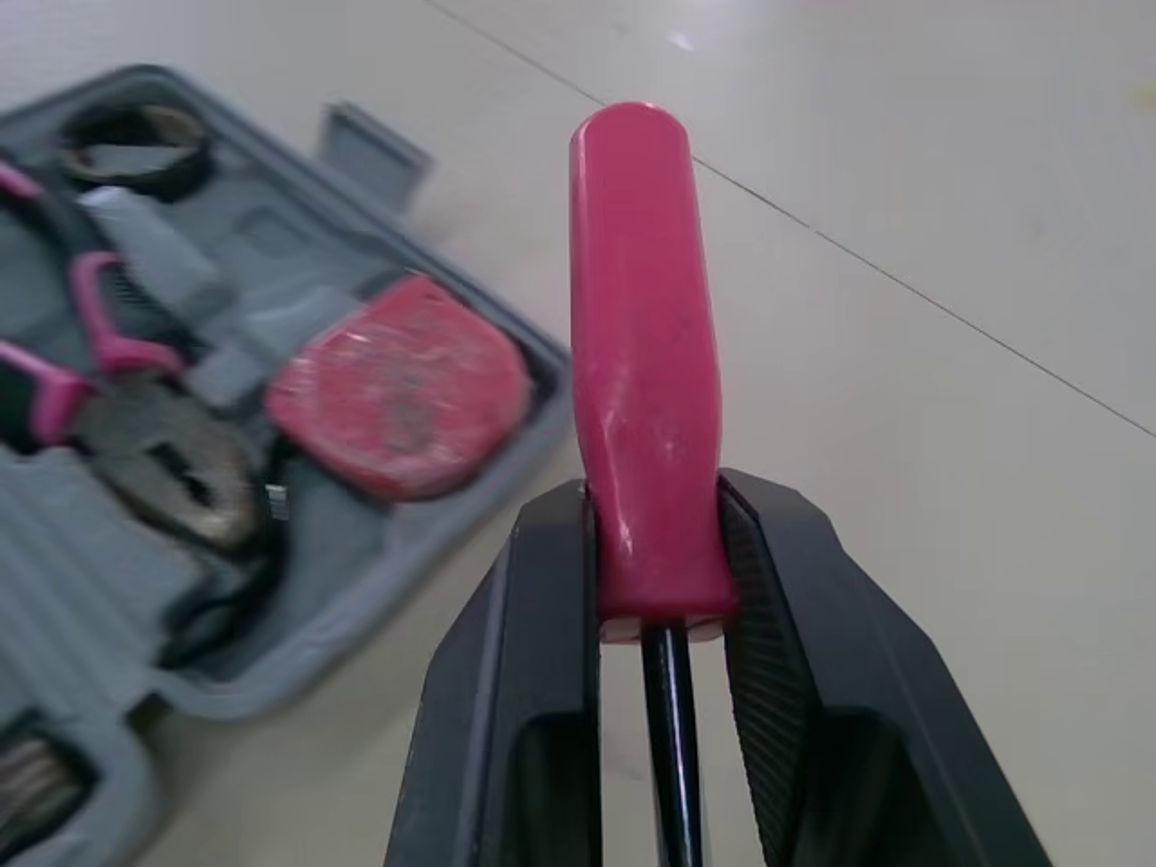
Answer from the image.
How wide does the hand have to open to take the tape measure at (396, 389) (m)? It measures about 0.055 metres.
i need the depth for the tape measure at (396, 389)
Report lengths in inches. It's about 6.8 inches away.
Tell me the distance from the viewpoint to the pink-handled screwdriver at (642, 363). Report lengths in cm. It's about 9.7 centimetres away.
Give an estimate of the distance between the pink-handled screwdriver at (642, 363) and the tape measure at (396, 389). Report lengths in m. About 0.093 metres apart.
